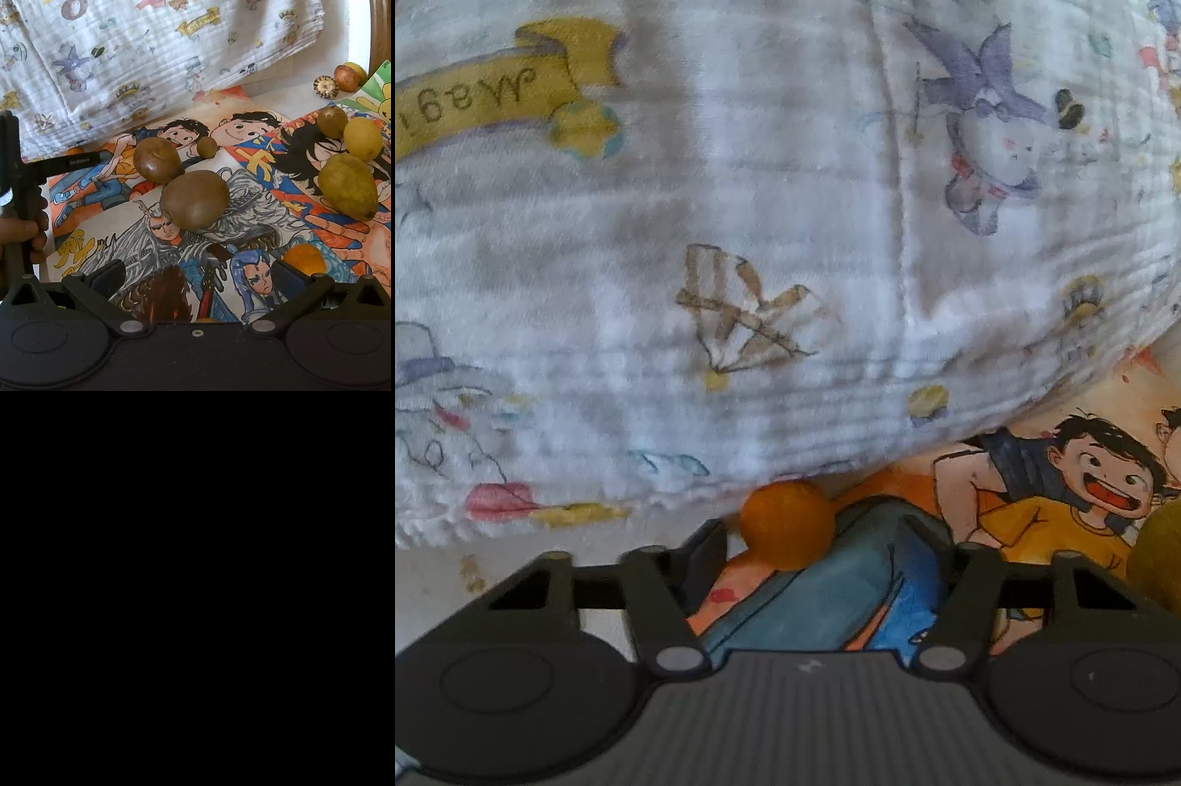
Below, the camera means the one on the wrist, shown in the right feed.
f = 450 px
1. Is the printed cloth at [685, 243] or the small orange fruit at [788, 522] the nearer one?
The printed cloth.
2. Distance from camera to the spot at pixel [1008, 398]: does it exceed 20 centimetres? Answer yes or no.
No.
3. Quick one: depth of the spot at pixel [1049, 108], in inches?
3.9 inches.
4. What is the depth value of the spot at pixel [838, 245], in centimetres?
9.8 centimetres.
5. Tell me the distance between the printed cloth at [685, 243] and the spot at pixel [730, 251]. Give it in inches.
0.4 inches.
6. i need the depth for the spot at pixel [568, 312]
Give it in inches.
3.3 inches.
